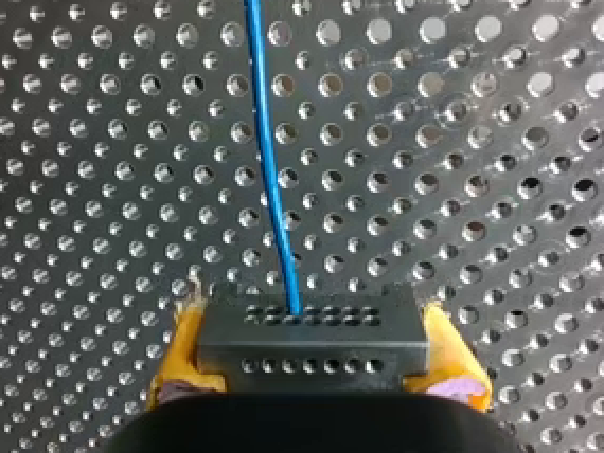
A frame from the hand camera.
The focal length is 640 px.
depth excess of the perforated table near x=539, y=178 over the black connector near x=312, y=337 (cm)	14.2
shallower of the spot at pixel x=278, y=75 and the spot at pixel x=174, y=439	spot at pixel x=174, y=439
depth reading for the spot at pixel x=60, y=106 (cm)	30.1
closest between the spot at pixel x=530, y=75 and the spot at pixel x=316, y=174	spot at pixel x=530, y=75
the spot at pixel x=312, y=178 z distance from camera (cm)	27.8
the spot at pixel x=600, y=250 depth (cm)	25.8
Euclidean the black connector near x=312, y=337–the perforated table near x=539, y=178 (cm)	17.4
